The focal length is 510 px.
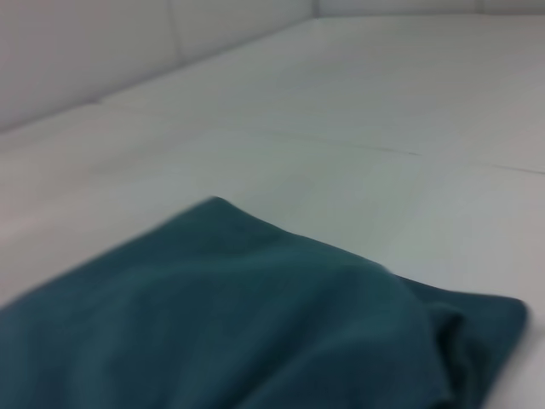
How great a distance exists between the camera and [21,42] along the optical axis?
797 millimetres

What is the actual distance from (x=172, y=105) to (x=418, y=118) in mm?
378

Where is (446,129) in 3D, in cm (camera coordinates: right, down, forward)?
(16.8, -7.6, 51.7)

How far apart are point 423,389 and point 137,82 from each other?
2.745 feet

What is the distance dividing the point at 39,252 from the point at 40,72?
0.501 metres

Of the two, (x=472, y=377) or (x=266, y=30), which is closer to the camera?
(x=472, y=377)

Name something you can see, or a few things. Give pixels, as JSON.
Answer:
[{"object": "blue shirt", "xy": [256, 324]}]

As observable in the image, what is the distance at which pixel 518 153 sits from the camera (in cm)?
44.7

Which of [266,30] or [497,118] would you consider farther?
[266,30]

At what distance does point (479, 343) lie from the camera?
0.261m

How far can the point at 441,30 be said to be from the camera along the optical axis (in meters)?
0.899

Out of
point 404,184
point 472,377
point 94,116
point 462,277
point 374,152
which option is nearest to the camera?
point 472,377

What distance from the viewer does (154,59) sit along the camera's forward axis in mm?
960

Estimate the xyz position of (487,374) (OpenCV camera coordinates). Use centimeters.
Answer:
(9.9, 7.9, 24.6)

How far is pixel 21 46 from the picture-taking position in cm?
79.8

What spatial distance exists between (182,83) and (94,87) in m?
0.153

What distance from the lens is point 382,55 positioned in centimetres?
81.6

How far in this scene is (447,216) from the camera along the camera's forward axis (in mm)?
377
